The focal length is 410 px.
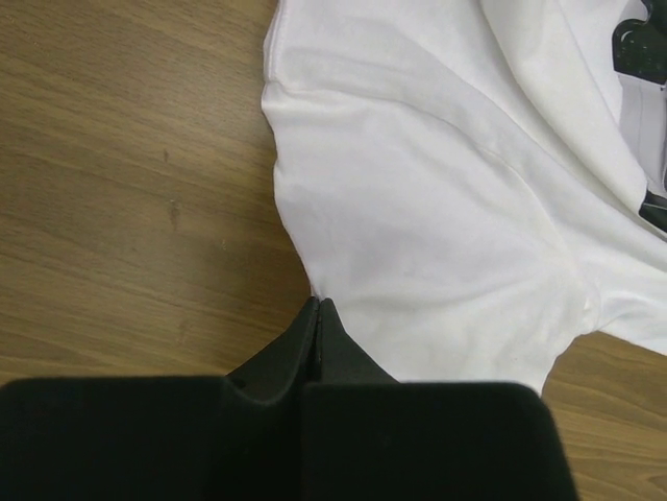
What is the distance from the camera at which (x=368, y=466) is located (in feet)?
0.10

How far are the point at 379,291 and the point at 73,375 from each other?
0.16 m

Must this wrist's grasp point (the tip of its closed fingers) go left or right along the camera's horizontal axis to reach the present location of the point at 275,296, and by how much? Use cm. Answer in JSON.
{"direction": "left", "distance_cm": 2.4}

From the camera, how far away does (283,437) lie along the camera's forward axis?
51 millimetres

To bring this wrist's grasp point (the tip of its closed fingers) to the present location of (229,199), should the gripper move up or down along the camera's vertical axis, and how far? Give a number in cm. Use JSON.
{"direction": "up", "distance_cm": 4.5}

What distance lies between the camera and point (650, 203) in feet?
0.70

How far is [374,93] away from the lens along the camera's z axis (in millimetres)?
188

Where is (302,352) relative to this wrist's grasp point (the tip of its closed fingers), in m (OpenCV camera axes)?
(-0.001, 0.003, -0.055)

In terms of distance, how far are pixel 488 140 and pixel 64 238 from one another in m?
0.20

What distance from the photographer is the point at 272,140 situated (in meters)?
0.19

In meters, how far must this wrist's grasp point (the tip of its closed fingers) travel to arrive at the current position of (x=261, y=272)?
0.06

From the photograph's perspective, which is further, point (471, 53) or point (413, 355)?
point (413, 355)

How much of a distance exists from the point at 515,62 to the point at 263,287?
0.16m

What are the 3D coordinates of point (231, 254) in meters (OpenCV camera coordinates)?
(-0.050, -0.001, 0.197)

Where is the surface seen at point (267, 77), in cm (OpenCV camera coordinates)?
(-3.0, -7.8, 17.8)

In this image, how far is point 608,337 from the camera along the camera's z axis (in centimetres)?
24.9

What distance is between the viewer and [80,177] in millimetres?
178

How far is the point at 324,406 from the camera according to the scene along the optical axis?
33mm

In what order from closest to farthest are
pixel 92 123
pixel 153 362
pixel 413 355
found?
1. pixel 92 123
2. pixel 153 362
3. pixel 413 355

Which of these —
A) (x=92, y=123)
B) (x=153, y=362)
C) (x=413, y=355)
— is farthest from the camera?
(x=413, y=355)

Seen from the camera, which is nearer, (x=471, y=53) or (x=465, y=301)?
(x=471, y=53)

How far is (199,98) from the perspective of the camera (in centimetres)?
17.9

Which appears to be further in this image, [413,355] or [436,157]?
[413,355]

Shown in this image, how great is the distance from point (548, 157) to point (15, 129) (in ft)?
0.80

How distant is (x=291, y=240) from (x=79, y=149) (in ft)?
0.33

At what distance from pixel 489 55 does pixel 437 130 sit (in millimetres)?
42

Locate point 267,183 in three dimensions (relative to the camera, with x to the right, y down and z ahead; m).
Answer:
(-0.032, -0.034, 0.192)
